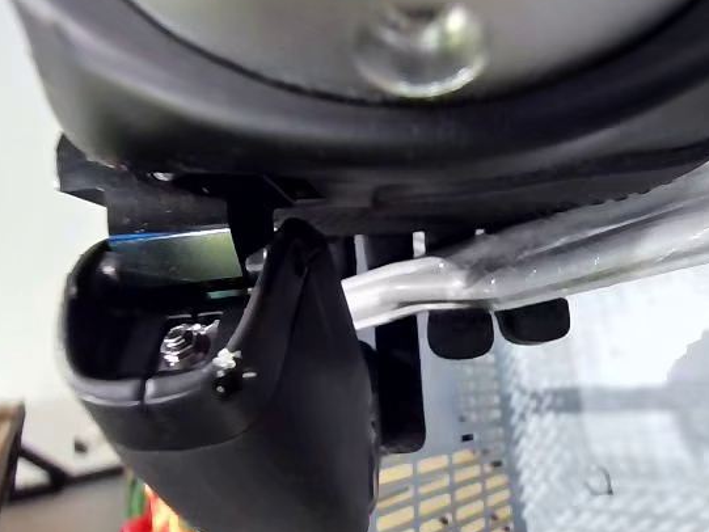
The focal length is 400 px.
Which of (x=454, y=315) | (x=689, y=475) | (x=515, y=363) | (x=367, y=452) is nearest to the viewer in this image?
(x=367, y=452)

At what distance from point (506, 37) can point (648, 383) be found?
328mm

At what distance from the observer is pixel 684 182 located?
0.077 m

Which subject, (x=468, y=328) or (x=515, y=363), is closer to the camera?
(x=468, y=328)

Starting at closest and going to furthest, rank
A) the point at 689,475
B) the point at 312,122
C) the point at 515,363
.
1. the point at 312,122
2. the point at 689,475
3. the point at 515,363

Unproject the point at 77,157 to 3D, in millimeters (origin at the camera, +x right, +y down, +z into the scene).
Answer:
(-42, -16, 63)

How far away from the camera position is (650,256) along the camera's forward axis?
0.081m

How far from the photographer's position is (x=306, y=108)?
0.049 m

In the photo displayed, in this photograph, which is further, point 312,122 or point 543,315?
point 543,315

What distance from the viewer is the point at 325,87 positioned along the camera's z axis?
48mm

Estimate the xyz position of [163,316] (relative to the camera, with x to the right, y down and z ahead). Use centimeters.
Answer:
(-3.2, 0.9, 6.7)

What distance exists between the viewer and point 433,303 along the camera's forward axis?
0.339 ft

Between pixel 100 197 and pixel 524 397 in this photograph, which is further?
pixel 524 397

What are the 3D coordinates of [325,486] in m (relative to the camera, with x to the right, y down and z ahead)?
(-0.005, 0.037, 0.065)

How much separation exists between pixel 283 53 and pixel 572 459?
0.375 metres

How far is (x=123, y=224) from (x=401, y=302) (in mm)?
65

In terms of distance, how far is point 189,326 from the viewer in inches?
2.53

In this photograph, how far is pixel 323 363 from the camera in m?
0.064

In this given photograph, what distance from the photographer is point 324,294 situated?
6.7cm

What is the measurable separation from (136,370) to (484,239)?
0.077 m

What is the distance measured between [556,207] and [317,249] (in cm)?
4.9

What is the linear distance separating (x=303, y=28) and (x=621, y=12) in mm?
35

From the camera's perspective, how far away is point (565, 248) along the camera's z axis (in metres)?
0.088
